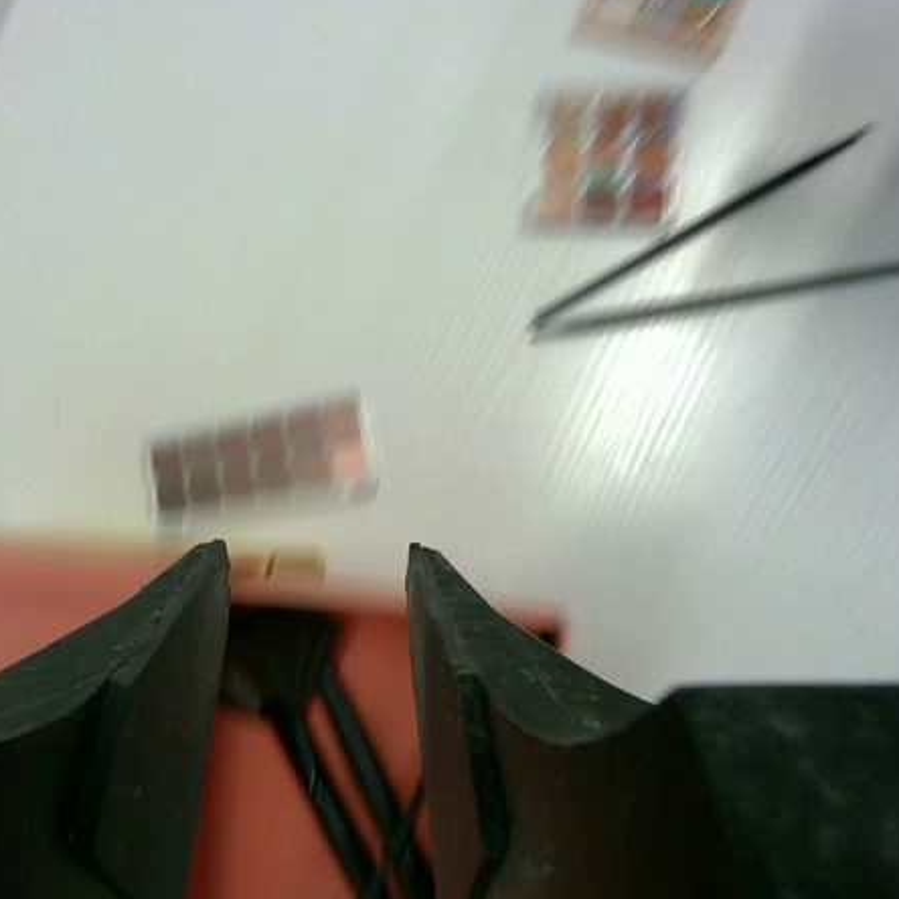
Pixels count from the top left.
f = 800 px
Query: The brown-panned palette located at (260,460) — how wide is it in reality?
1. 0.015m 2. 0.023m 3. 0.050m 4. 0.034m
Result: 3
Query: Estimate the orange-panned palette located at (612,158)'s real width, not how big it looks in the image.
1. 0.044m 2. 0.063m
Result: 2
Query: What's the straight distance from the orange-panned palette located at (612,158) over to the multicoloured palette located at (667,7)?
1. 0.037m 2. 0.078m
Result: 2
